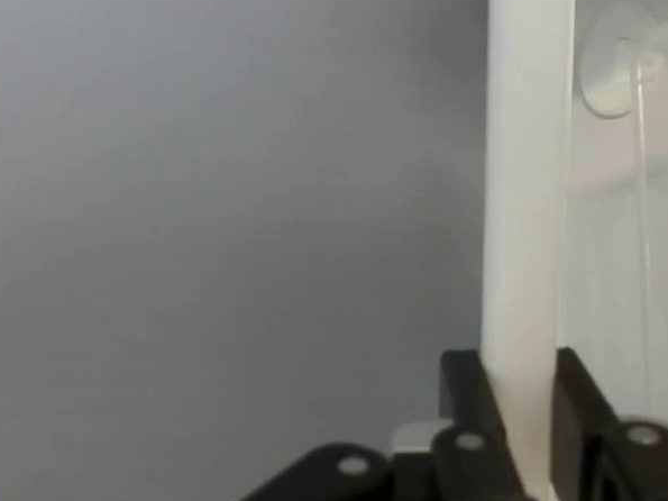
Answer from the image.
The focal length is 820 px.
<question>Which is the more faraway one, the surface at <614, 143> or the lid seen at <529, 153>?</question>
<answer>The surface at <614, 143>.</answer>
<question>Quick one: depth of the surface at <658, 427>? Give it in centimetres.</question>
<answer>12.8 centimeters.</answer>
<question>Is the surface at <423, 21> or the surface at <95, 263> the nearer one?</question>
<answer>The surface at <95, 263>.</answer>
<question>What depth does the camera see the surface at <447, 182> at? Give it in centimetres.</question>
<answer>63.6 centimeters.</answer>
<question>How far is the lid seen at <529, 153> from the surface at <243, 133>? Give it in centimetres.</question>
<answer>44.7 centimeters.</answer>
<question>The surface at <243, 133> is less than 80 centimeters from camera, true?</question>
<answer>Yes.</answer>
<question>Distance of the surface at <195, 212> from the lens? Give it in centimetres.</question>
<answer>56.1 centimeters.</answer>
